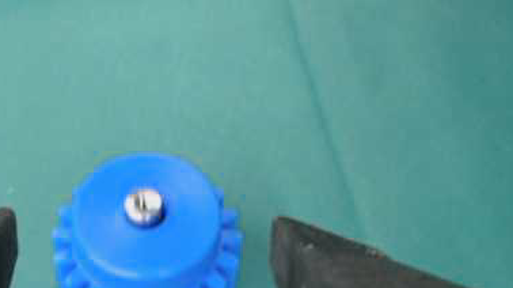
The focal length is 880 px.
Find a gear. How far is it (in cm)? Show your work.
Position in the image: (148, 238)
Endpoints: (54, 254), (238, 254)
Apparent size = 238 - 54 = 184 px
True size ≈ 6.1 cm
Depth = focal length * true size / apparent size = 880 * 6.1 / 184 = 29.2 cm
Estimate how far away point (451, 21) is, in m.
0.391
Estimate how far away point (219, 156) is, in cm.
35.3
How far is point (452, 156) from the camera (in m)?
0.351
